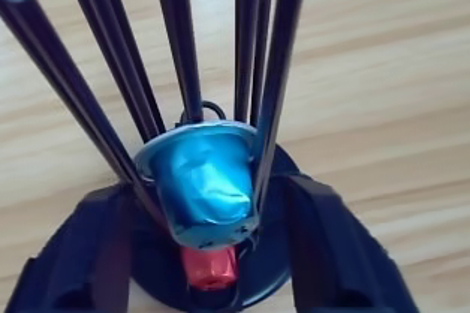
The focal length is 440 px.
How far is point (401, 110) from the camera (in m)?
0.265
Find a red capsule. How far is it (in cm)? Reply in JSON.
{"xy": [207, 265], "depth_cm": 20.4}
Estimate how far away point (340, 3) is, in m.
0.287
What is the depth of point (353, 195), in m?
0.252
